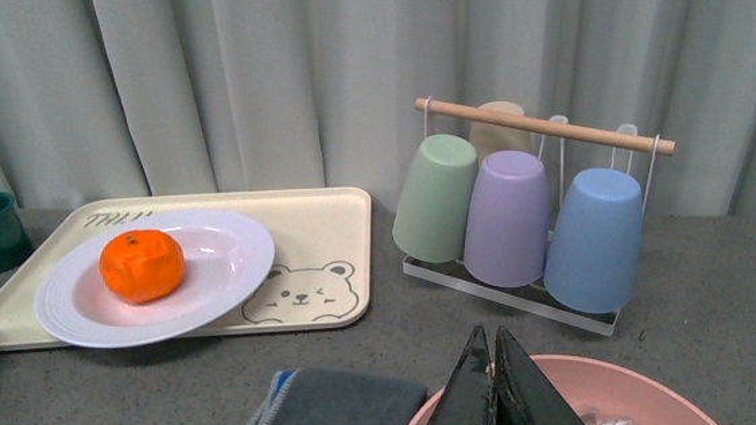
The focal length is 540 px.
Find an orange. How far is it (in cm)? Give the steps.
Pixel: (142, 263)
Edge pixels: (130, 230), (153, 298)
Apparent size = √((153 − 130)² + (298 − 230)²) = 72 px
Actual size ≈ 7.2 cm
Distance from the camera = focal length × actual size ÷ apparent size = 540 × 7.2 ÷ 72 = 54.0 cm
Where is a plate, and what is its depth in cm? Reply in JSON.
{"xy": [229, 250], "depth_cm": 61.2}
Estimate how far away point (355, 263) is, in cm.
60.4
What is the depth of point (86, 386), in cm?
46.0
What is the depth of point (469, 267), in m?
0.498
